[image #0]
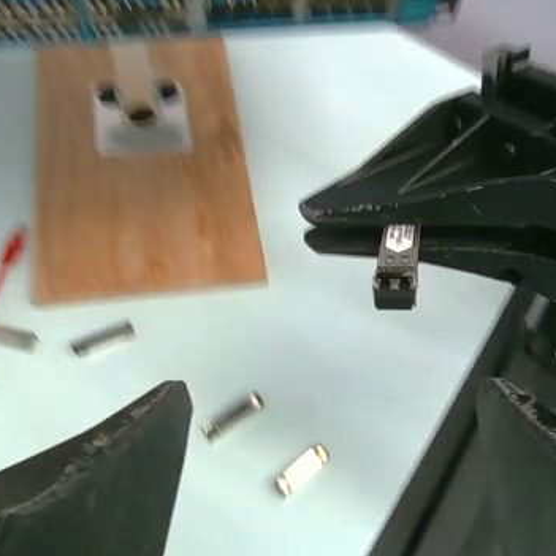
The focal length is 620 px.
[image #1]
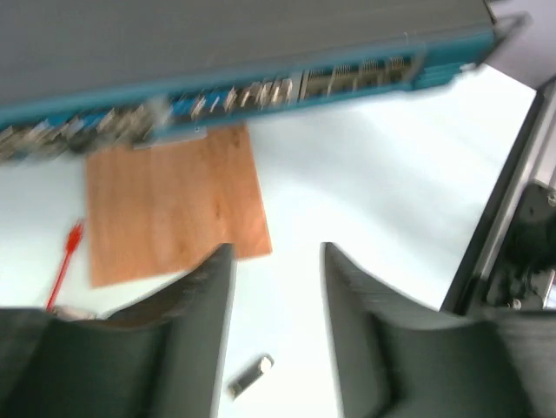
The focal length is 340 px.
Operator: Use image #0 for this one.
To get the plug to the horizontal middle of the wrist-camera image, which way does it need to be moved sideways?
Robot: left
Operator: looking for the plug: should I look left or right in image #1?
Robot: left
